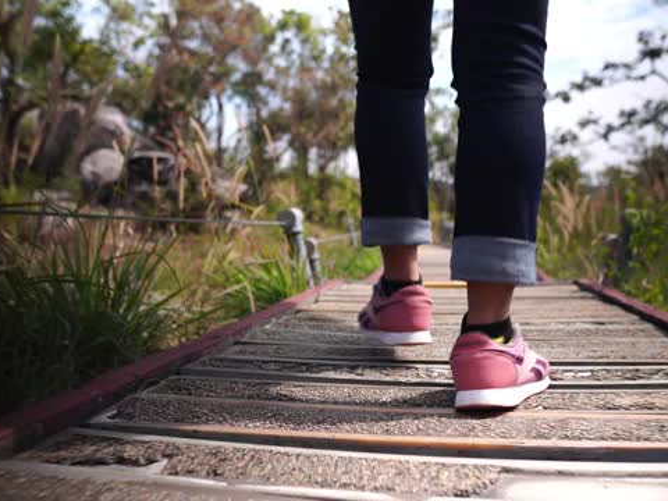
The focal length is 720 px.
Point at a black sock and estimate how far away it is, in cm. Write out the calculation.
Pixel: (491, 330)
Edges: (461, 326), (512, 333)
Size in pixels = √((512 − 461)² + (333 − 326)²) = 51 px
Actual size ≈ 7.7 cm
Depth = focal length × actual size ÷ size in pixels = 720 × 7.7 ÷ 51 = 108.7 cm
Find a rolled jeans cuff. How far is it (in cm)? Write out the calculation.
Pixel: (494, 259)
Edges: (451, 256), (535, 263)
Size in pixels = √((535 − 451)² + (263 − 256)²) = 84 px
Actual size ≈ 12.3 cm
Depth = focal length × actual size ÷ size in pixels = 720 × 12.3 ÷ 84 = 105.4 cm
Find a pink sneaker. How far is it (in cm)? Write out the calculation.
Pixel: (496, 372)
Edges: (451, 369), (549, 375)
Size in pixels = √((549 − 451)² + (375 − 369)²) = 98 px
Actual size ≈ 13.9 cm
Depth = focal length × actual size ÷ size in pixels = 720 × 13.9 ÷ 98 = 102.1 cm
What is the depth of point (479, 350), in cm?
103.4
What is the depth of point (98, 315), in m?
1.406
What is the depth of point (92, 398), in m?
0.985
